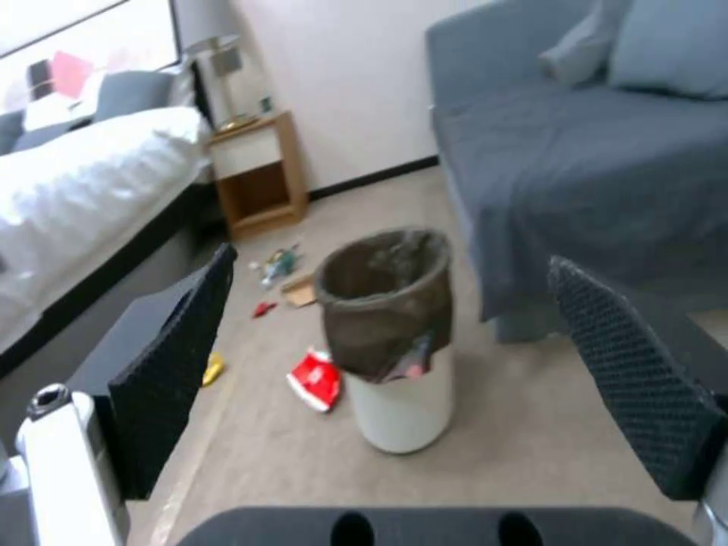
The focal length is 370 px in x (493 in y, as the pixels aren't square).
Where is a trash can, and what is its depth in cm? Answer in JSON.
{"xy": [382, 279], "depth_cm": 78.4}
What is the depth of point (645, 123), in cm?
76.5
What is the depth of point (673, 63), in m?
0.846
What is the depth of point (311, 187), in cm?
222.5
